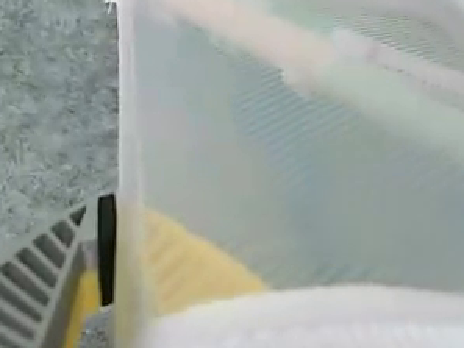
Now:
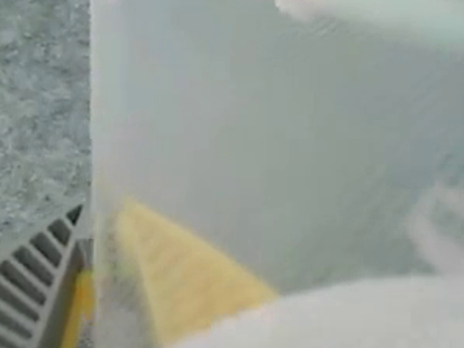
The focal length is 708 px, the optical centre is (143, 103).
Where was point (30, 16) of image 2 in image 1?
[1, 31]
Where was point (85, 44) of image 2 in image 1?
[54, 61]
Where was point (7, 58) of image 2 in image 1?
out of view
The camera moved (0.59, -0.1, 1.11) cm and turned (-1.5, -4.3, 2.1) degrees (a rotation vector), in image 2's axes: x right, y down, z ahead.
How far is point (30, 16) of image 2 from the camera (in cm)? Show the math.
In image 1: (1, 31)
Lens distortion: small
Without the rotation = (1, 31) rotated by (1.5, 4.3, -2.1) degrees = (52, 17)
Shift in x = 52 - 30 = 22 px
Pixels from centre = 52 - 143 = -91 px
Depth = (focal length * move right - pixels from centre * move ahead) / shift = (708 * 0.59 - (-91) * 1.11) / 22 = (417.72 - (-101.01)) / 22 = 518.73 / 22 = 23.6 cm
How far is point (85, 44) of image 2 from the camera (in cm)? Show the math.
In image 1: (54, 61)
Lens distortion: small
Without the rotation = (54, 61) rotated by (1.5, 4.3, -2.1) degrees = (106, 45)
Shift in x = 106 - 85 = 21 px
Pixels from centre = 106 - 143 = -37 px
Depth = (focal length * move right - pixels from centre * move ahead) / shift = (708 * 0.59 - (-37) * 1.11) / 21 = (417.72 - (-41.07)) / 21 = 458.79 / 21 = 21.8 cm
